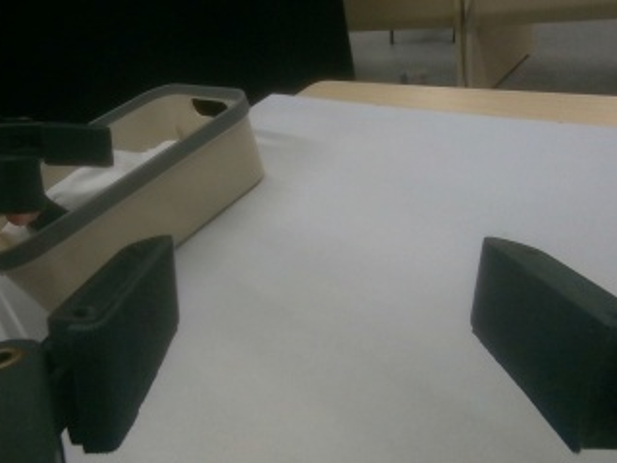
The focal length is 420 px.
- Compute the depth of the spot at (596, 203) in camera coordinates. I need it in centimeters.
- 30.3 centimeters.
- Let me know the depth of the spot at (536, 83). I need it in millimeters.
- 1874 millimeters.
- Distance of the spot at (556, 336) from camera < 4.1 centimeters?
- No.
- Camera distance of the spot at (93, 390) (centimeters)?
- 6.2 centimeters.
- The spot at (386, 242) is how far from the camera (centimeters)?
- 32.6 centimeters.
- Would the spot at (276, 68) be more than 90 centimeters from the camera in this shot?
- Yes.
